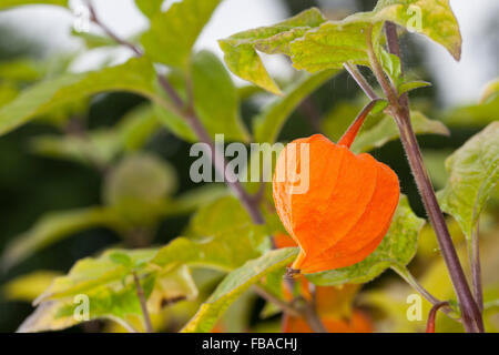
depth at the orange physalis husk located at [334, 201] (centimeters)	30.1
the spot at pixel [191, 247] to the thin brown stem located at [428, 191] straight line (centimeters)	12.4
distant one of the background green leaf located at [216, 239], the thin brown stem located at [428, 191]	background green leaf
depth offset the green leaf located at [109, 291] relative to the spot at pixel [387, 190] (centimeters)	11.6
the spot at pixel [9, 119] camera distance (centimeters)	42.4
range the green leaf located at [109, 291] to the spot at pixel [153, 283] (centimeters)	2.3
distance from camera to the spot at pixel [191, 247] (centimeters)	40.3
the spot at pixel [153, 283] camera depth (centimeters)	41.4
